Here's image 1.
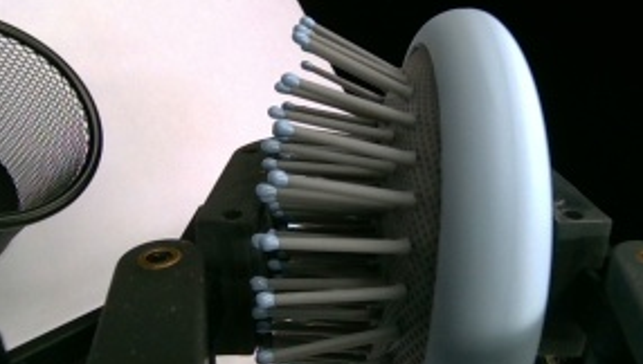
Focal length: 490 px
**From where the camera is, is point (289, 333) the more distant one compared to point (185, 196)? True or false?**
False.

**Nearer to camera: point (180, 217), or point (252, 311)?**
Point (252, 311).

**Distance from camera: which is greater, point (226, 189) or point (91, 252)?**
Point (91, 252).

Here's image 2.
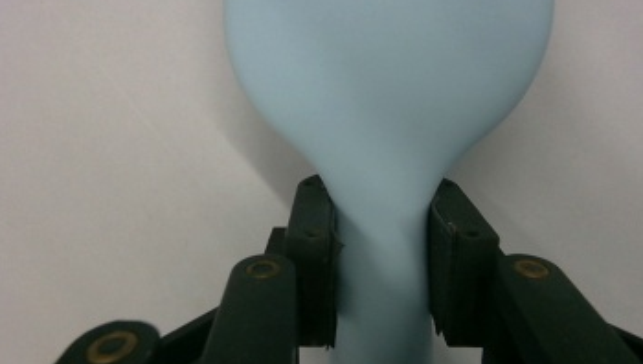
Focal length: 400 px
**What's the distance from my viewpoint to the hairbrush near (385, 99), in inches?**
About 2.9 inches.

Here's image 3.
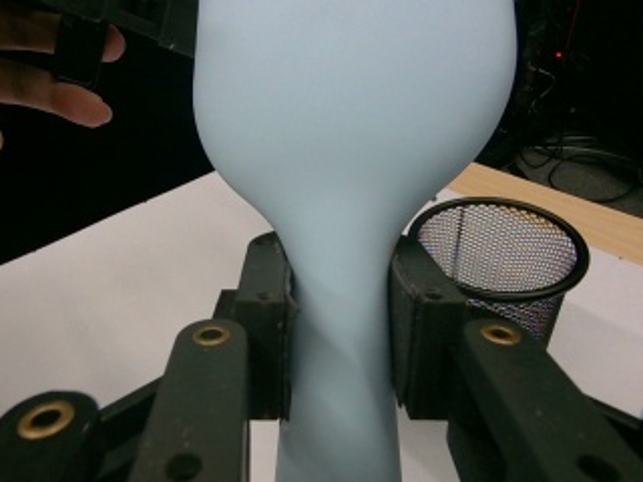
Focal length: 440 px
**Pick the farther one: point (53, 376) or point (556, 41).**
Point (556, 41).

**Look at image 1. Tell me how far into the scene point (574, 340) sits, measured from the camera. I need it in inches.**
About 3.3 inches.

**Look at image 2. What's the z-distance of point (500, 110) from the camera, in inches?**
About 2.9 inches.

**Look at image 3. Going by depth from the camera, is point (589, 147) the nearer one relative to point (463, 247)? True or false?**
False.

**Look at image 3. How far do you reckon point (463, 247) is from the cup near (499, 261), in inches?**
About 0.9 inches.

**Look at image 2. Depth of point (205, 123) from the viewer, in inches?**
About 4.9 inches.

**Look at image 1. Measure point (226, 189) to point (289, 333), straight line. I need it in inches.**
About 1.1 inches.

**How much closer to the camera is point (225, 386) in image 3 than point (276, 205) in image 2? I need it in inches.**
2.6 inches.

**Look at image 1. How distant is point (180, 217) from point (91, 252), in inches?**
About 2.7 inches.

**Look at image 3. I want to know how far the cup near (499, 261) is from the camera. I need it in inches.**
About 11.3 inches.

